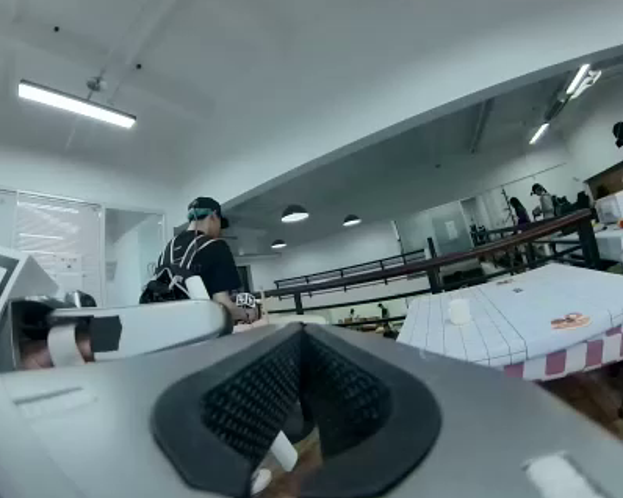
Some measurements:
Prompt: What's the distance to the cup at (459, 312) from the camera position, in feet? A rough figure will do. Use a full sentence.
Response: The cup at (459, 312) sits 3 ft from the camera.

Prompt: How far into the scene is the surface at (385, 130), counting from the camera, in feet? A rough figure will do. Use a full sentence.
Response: The camera sees the surface at (385, 130) at a depth of 5 ft.

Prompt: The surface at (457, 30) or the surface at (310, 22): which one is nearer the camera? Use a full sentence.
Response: The nearer to the camera, of the surface at (457, 30) and the surface at (310, 22), is the surface at (457, 30).

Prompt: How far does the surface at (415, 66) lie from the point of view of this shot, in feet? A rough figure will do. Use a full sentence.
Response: The depth of the surface at (415, 66) is 4 ft.

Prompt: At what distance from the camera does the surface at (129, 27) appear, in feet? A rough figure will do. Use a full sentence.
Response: The surface at (129, 27) has a depth from the camera of 4 ft.

